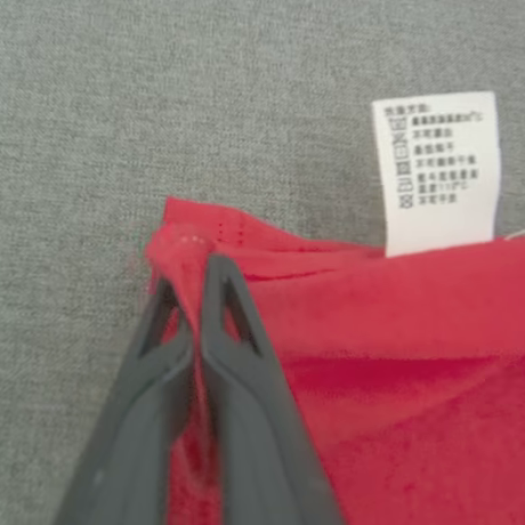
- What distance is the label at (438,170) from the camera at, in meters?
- About 0.112 m.
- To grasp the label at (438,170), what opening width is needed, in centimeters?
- Best guess: 2.4 cm.
